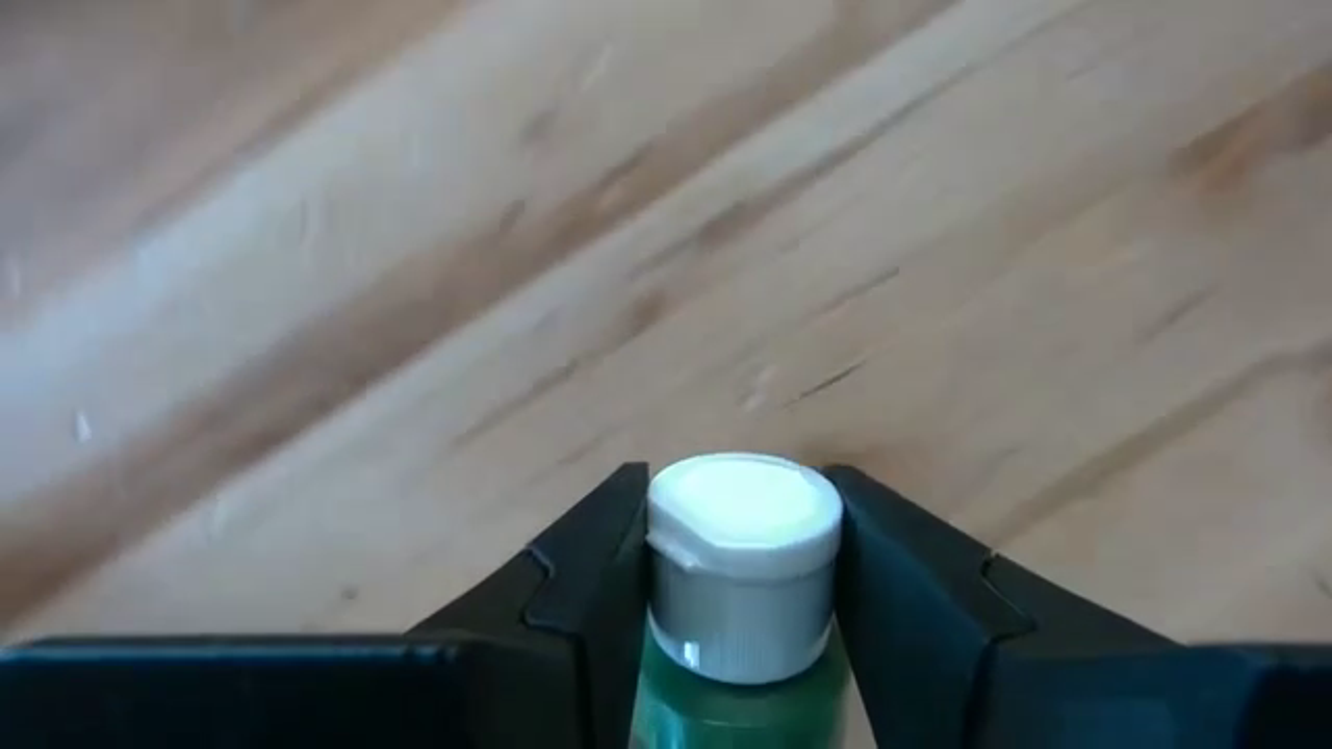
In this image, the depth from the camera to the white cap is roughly 8.7 centimeters.
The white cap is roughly 2.3 centimeters across.
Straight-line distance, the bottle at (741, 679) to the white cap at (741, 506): 2.2 centimeters.
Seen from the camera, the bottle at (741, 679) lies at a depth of 8.6 centimeters.
